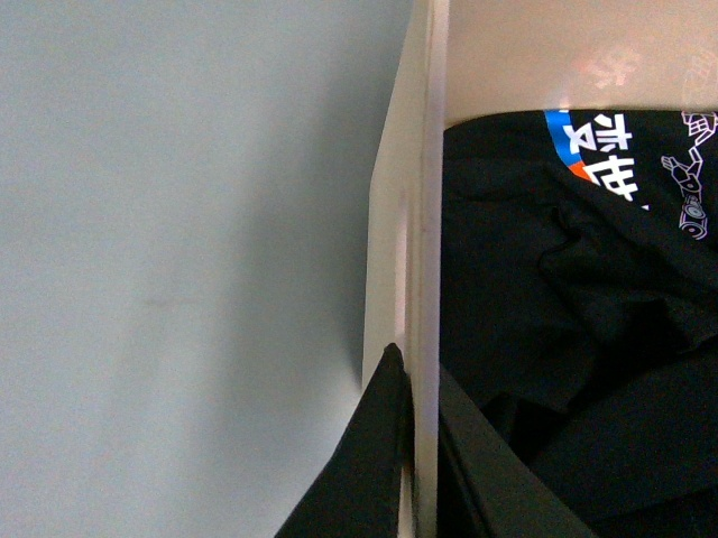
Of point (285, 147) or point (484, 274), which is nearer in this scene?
point (484, 274)

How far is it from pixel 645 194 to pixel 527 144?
2.99 inches

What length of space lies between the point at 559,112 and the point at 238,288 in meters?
0.255

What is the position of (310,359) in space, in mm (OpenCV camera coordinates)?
(-38, 66, 354)

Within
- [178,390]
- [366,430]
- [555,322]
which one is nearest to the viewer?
[366,430]

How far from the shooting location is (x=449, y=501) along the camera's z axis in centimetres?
6.8

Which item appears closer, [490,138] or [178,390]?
[490,138]

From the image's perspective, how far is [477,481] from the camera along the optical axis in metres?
0.062

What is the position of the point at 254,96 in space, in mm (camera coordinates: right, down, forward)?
(-86, -148, 369)

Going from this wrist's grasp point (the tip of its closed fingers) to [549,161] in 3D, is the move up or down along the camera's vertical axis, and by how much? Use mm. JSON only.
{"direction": "up", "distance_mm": 85}

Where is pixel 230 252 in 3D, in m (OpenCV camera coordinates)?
(-0.102, -0.018, 0.358)

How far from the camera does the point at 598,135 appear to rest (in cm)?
25.8

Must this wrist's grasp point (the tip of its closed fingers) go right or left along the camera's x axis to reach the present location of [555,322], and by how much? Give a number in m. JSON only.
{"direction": "right", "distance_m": 0.102}

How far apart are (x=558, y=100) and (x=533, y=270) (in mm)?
95

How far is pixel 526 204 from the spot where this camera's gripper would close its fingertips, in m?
0.196

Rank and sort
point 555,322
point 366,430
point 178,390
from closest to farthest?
point 366,430, point 555,322, point 178,390

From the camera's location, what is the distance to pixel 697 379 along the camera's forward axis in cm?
23.5

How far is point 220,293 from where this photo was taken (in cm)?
35.4

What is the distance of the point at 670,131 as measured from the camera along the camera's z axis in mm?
254

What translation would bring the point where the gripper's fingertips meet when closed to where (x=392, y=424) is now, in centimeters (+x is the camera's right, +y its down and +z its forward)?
(-0.5, 0.5, -3.0)

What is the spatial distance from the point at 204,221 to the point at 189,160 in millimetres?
52

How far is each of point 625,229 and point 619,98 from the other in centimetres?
7.3

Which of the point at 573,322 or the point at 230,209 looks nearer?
the point at 573,322

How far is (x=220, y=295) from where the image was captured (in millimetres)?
354

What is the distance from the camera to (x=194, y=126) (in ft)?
1.195

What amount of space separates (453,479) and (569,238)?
0.761 feet

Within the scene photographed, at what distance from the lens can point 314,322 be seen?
356 millimetres
